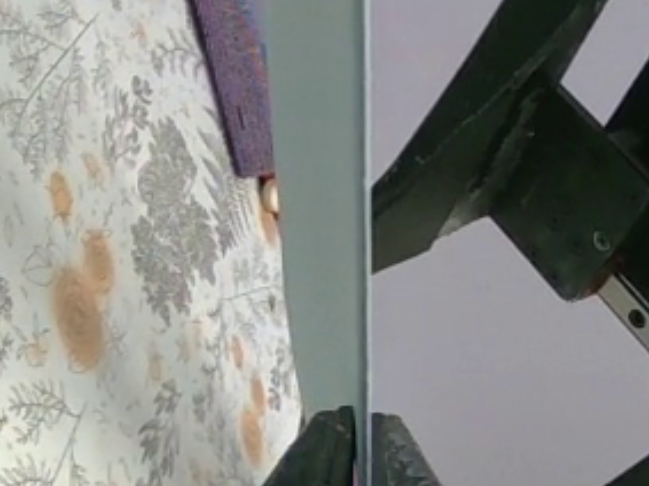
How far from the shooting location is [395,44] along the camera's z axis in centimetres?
78.1

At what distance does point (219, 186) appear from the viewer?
68.5 centimetres

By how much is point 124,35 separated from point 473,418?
523 mm

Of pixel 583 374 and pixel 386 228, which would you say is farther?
pixel 583 374

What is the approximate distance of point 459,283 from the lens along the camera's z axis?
0.87m

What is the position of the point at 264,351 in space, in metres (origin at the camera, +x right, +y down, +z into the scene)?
(-0.041, 0.078, 0.697)

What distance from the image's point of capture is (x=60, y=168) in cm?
45.3

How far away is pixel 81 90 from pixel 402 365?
494mm

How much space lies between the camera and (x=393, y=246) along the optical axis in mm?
273

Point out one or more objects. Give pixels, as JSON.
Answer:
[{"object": "envelope", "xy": [306, 49]}]

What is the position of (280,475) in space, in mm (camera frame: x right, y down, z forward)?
(-5, 27, 112)

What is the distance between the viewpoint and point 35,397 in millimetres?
382

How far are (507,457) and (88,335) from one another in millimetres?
607

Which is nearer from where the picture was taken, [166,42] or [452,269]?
[166,42]

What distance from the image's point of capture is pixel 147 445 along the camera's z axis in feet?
1.54

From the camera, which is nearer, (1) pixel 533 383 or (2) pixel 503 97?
(2) pixel 503 97

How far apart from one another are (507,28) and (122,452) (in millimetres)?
279

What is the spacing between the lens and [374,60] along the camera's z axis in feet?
2.59
